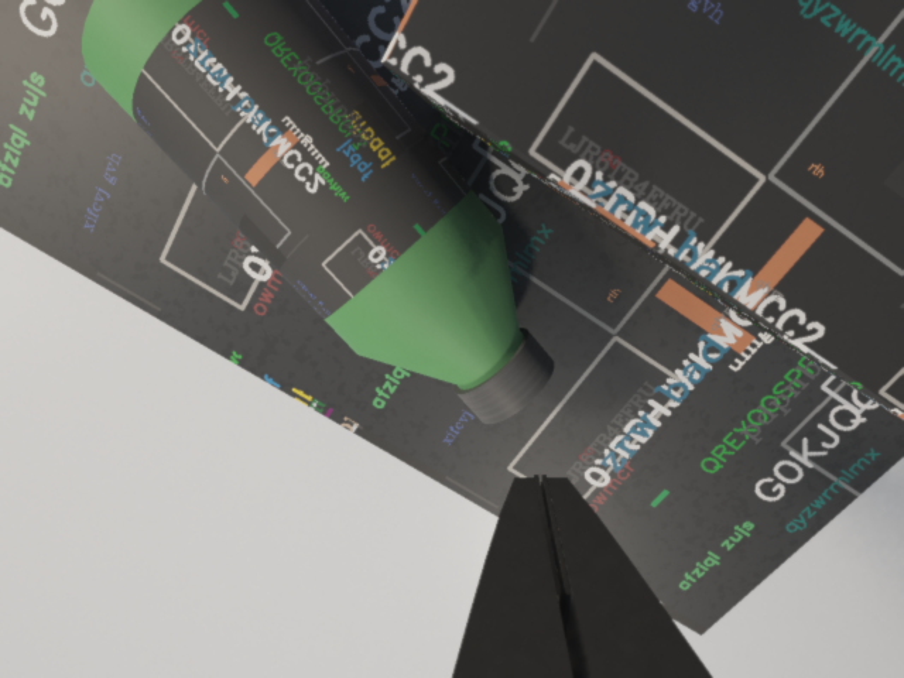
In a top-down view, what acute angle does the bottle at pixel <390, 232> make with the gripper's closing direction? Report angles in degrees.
50
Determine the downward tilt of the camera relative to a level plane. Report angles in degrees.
70
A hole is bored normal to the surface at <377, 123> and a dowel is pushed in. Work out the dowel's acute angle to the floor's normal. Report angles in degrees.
51
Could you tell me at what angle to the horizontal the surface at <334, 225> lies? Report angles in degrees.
0
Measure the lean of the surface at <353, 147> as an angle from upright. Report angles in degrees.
59
